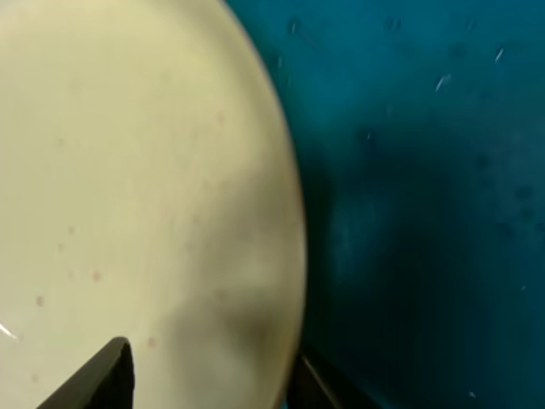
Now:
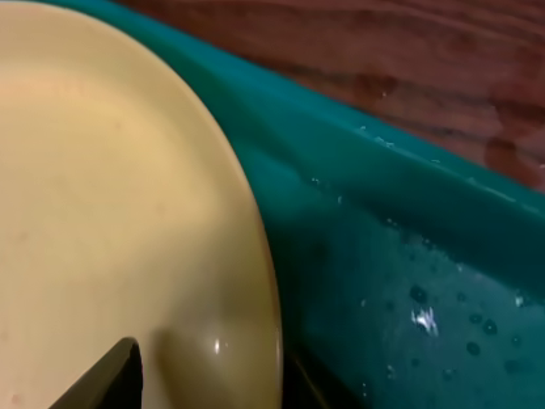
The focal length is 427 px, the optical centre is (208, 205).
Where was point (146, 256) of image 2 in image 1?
[138, 90]
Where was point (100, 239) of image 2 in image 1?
[98, 94]
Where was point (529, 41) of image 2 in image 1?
out of view
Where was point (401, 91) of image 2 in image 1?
out of view
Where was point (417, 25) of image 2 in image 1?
out of view
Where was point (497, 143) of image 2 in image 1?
out of view
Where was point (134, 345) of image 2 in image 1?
on the gripper
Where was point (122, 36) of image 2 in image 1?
out of view
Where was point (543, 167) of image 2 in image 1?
out of view
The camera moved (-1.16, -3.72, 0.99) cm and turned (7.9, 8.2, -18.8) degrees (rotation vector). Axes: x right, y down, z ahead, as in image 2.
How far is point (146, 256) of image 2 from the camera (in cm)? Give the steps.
Match in image 1: (138, 90)
Lens distortion: small
Corrected for the turn = (138, 90) rotated by (-7.9, -8.2, 18.8) degrees = (109, 122)
Parallax in y = 122 − 256 = -134 px
Pixels from centre = 122 − 205 = -83 px
Depth = (focal length × move down − pixels from centre × move ahead) ÷ parallax = (427 × (-3.72) − (-83) × 0.99) ÷ (-134) = (-1588.44 − (-82.17)) ÷ (-134) = -1506.27 ÷ (-134) = 11.2 cm
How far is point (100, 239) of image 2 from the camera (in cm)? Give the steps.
Match in image 1: (98, 94)
Lens distortion: small
Corrected for the turn = (98, 94) rotated by (-7.9, -8.2, 18.8) degrees = (69, 111)
Parallax in y = 111 − 239 = -128 px
Pixels from centre = 111 − 205 = -94 px
Depth = (focal length × move down − pixels from centre × move ahead) ÷ parallax = (427 × (-3.72) − (-94) × 0.99) ÷ (-128) = (-1588.44 − (-93.06)) ÷ (-128) = -1495.38 ÷ (-128) = 11.7 cm
